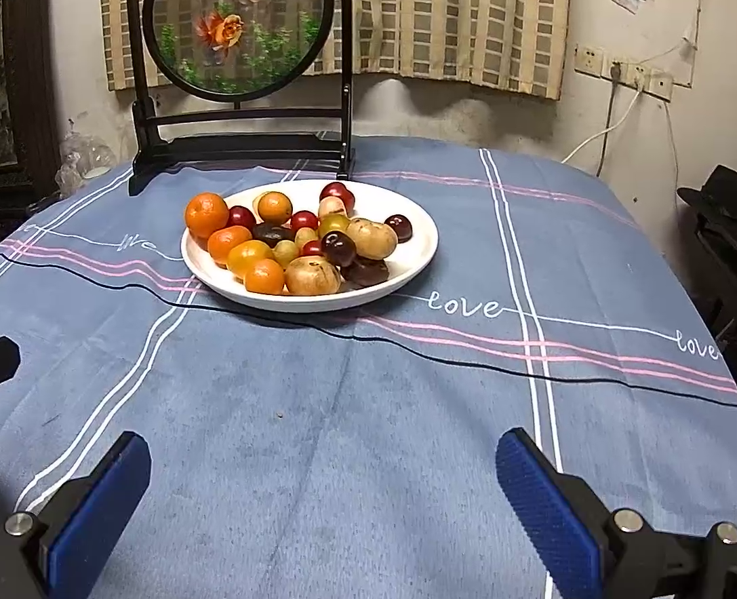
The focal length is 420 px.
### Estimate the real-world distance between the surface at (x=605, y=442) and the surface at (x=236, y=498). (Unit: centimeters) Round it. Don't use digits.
Twenty-four centimetres.

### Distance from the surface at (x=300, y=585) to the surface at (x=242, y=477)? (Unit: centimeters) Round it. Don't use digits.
Eight centimetres.

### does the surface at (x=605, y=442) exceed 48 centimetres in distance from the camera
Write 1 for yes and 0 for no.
0

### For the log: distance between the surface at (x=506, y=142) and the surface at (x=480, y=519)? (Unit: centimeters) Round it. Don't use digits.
One hundred seventeen centimetres.

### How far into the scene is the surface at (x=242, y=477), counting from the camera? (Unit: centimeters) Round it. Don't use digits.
Twenty-two centimetres.

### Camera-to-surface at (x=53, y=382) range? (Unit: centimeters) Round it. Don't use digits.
Twenty-six centimetres.

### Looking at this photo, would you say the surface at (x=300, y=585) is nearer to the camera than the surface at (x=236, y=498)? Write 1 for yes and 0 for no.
1

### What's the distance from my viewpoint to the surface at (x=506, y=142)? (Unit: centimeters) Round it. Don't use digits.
One hundred fourteen centimetres.

